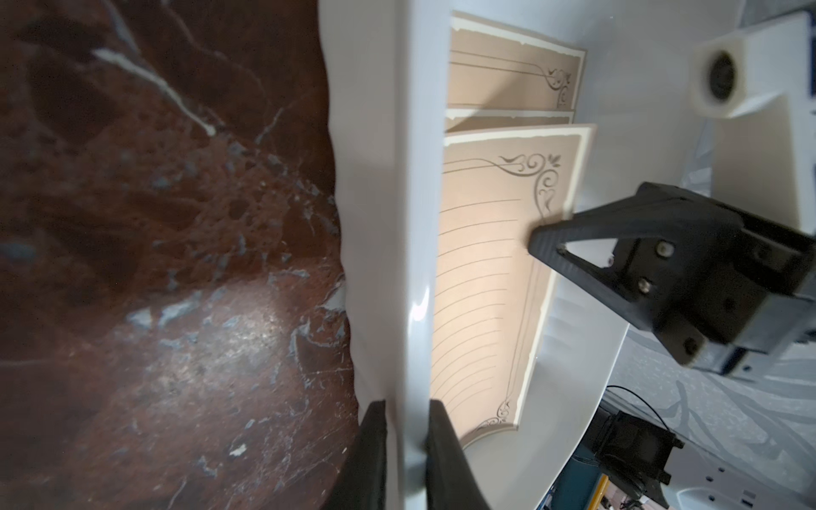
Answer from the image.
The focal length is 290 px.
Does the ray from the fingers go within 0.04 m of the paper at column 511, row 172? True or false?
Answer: false
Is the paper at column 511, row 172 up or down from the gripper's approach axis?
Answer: up
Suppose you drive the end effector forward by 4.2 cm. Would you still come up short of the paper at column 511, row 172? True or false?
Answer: true
